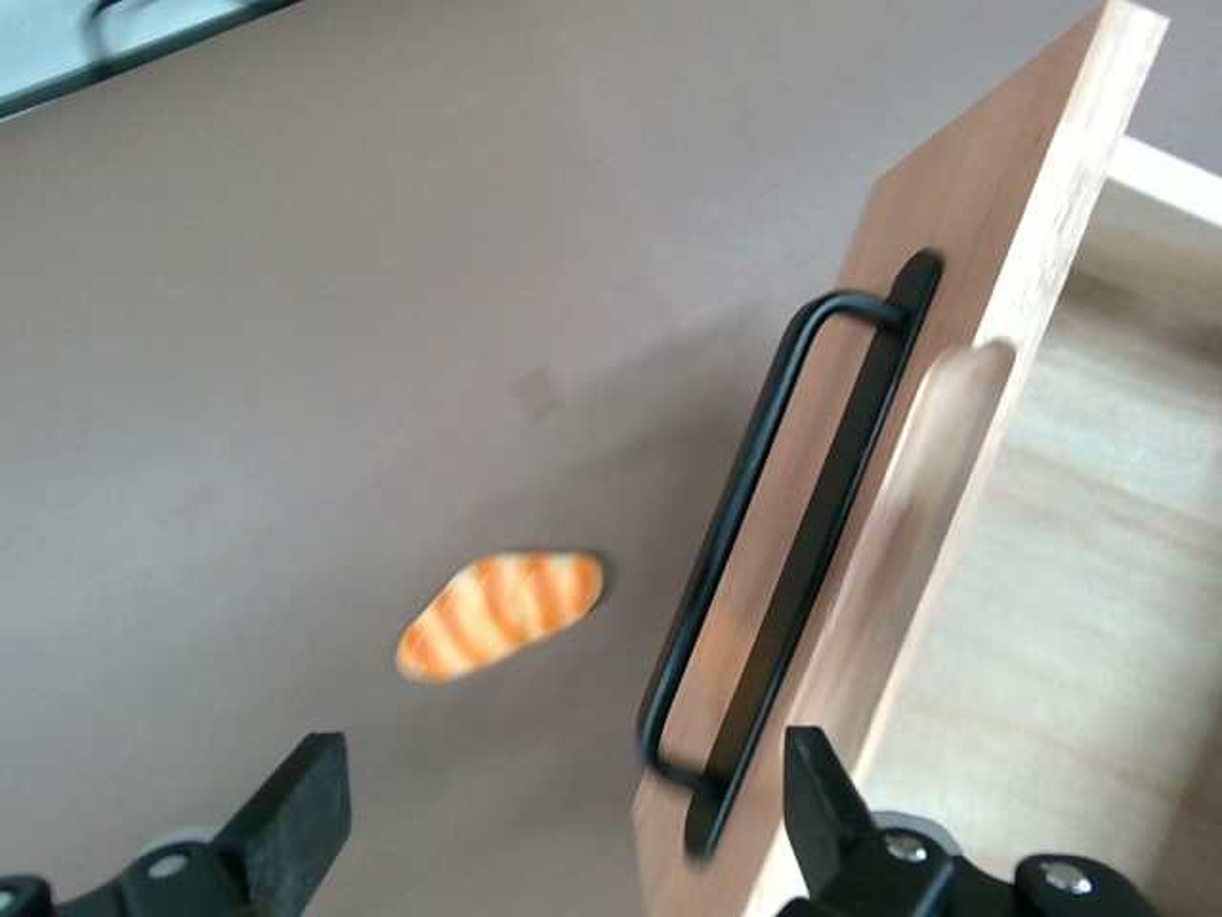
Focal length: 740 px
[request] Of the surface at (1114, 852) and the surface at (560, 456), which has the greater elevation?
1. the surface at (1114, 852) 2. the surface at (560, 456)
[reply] 1
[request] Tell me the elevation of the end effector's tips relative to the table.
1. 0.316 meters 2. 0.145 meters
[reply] 1
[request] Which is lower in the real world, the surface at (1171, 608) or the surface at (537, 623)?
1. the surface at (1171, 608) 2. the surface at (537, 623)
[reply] 2
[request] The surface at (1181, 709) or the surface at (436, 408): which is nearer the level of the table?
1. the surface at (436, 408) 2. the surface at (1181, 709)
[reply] 1
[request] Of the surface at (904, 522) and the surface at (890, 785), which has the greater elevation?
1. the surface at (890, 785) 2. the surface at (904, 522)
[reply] 2
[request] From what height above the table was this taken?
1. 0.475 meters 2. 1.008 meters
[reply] 1
